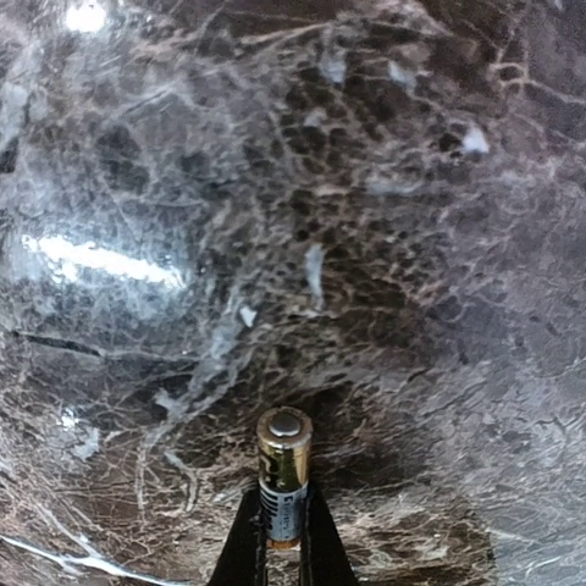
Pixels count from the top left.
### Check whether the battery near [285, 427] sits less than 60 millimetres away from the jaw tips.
yes

